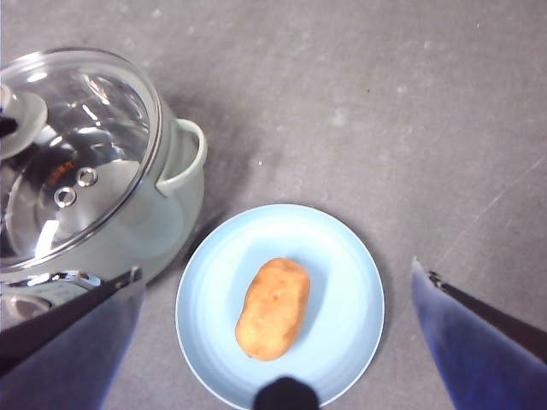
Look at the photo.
Question: Could you estimate how far the potato is from the gripper's fingertips in each direction? Please give signed x, y, z in cm, where the axes are x forward, y right, z down.
Answer: 19.8, -0.8, 7.5

